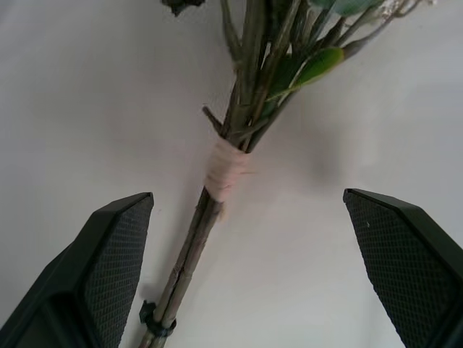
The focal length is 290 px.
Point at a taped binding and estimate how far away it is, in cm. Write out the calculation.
Pixel: (224, 170)
Endpoints: (209, 159), (236, 181)
Apparent size = √((236 - 209)² + (181 - 159)²) = 35 px
Actual size ≈ 1.3 cm
Distance = focal length × actual size / apparent size = 290 × 1.3 / 35 = 10.8 cm
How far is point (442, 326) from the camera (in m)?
0.061
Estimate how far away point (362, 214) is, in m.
0.093
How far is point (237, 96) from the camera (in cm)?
9.4
